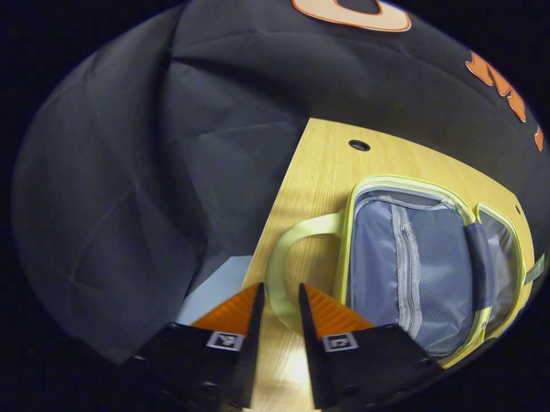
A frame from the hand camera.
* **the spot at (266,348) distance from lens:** 4.3 inches.
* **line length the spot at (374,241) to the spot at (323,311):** 5.0 inches.
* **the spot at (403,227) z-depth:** 7.3 inches.
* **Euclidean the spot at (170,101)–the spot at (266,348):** 23.7 inches.
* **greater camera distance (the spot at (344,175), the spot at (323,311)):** The spot at (344,175).
